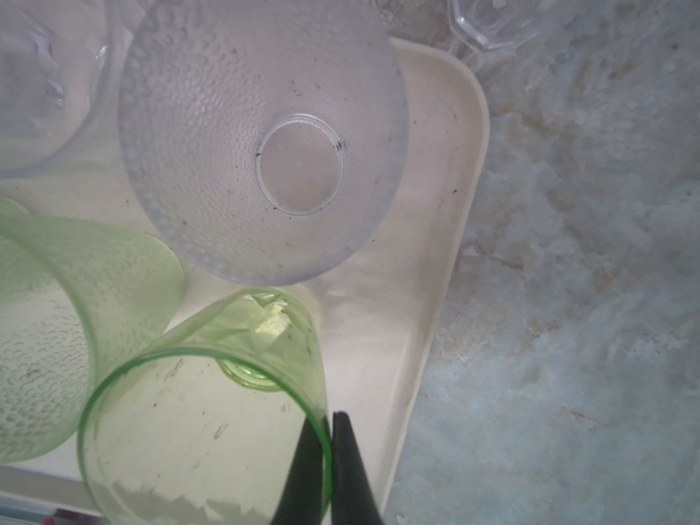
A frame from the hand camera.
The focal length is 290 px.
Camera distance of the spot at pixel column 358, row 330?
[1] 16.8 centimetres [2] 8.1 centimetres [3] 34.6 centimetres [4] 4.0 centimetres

1

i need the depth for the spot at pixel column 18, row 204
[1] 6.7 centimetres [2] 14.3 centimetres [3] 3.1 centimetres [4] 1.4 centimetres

2

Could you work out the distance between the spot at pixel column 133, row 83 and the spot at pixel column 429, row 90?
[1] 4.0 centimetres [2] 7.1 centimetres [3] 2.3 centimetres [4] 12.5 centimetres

4

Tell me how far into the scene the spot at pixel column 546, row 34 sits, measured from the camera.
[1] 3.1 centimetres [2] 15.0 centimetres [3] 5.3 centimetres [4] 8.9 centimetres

2

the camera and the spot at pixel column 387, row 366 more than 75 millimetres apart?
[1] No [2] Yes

2

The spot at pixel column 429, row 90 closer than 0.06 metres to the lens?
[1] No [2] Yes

1

